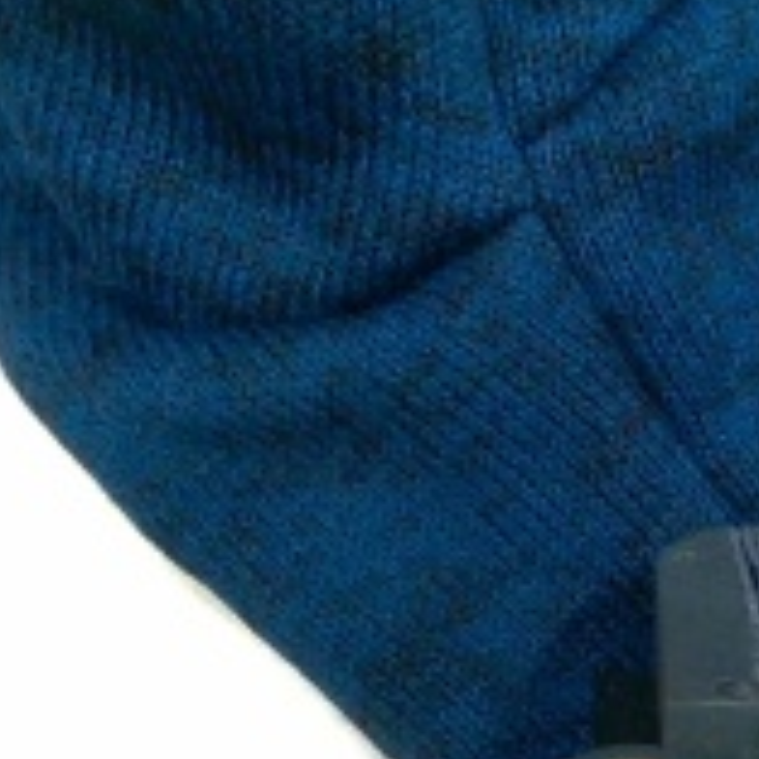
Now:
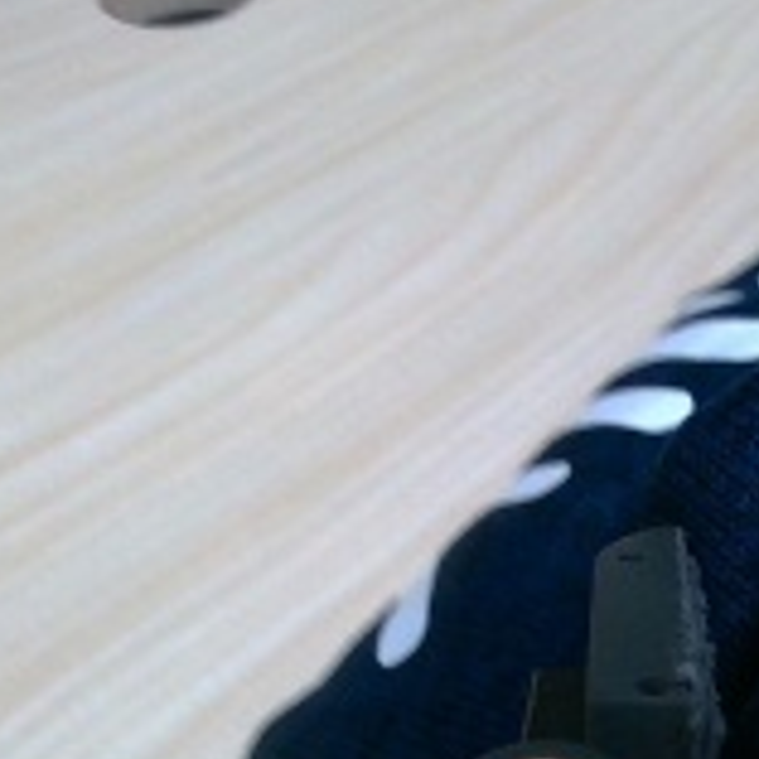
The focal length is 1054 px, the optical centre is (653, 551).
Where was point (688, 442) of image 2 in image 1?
moved
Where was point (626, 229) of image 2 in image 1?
out of view
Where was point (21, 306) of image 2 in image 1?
out of view
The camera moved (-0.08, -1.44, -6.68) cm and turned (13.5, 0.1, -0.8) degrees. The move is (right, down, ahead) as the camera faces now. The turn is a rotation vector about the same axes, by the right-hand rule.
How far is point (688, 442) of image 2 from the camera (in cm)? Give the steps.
In image 1: it moved, so can't triangulate
Depth by eye ≈ 9.2 cm
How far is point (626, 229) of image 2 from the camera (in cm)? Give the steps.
In image 1: out of view, so can't triangulate
Depth by eye ≈ 28.4 cm
